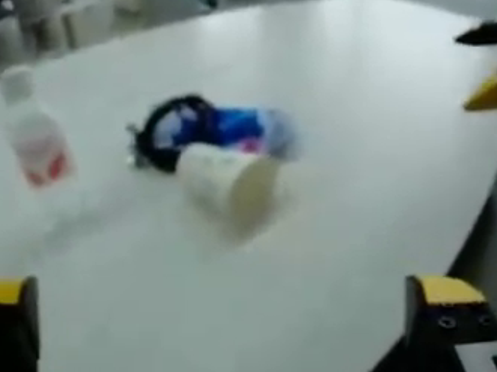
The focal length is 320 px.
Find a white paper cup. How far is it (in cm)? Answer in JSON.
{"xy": [229, 181], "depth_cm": 27.9}
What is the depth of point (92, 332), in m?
0.215
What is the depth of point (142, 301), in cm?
24.1
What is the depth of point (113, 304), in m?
0.238
